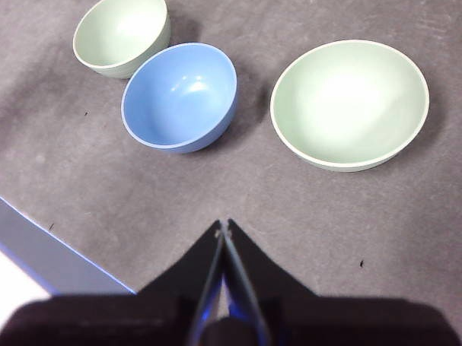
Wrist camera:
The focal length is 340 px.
Query: how far left-right is the blue bowl seen at [178, 100] relative to the hand
Reply in plain English.
Result: It's 5.8 centimeters left.
Query: Tell me how much farther the gripper must advance to line up with the blue bowl seen at [178, 100]. Reply in plain English.
Result: Around 31.9 centimeters to go.
